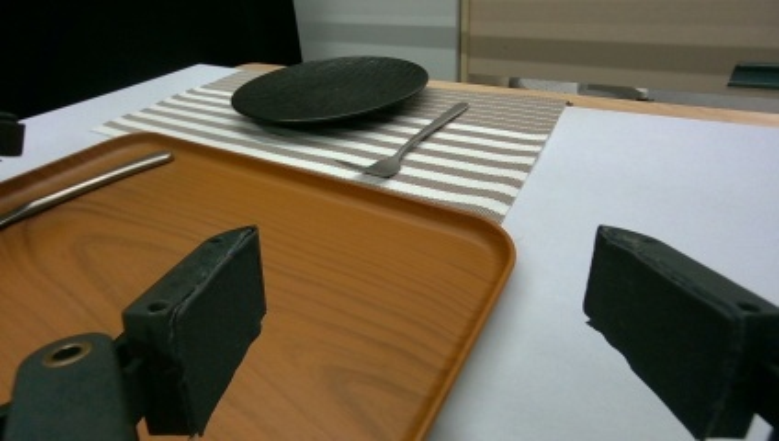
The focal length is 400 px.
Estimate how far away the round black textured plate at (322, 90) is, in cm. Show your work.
Actual size ≈ 20.4 cm
Edges: (232, 103), (426, 77)
Size in the image = sqrt((426 - 232)^2 + (103 - 77)^2) = 196 px
Depth = focal length * actual size / size in the image = 400 * 20.4 / 196 = 41.6 cm
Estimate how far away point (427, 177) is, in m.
0.294
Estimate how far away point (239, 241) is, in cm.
8.5
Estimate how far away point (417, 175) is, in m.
0.297
